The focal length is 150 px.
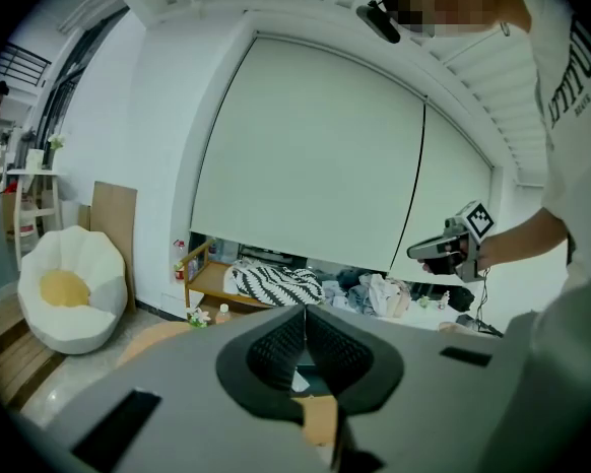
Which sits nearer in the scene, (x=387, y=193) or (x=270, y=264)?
(x=387, y=193)

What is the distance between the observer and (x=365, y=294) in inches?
50.55

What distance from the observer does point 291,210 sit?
1.123 meters

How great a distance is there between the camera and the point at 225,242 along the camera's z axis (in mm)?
1720

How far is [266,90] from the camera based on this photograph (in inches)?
35.25

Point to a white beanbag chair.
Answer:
(70,286)

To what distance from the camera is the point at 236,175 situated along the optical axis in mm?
1031

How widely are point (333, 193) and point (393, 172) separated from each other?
603 mm

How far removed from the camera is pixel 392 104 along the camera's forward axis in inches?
38.11

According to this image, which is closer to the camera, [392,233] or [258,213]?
[258,213]

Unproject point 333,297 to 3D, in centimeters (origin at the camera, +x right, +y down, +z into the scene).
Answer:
(31.6, 52.2, 122.4)

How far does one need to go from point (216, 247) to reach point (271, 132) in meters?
1.257

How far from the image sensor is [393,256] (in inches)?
51.20

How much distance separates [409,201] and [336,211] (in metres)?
0.754

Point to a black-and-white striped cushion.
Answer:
(276,282)

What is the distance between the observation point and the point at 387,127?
1021mm

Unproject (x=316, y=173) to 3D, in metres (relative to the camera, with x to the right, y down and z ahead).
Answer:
(0.151, -0.472, 1.074)

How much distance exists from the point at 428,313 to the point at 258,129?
2.487m

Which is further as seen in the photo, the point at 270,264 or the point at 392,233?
the point at 270,264
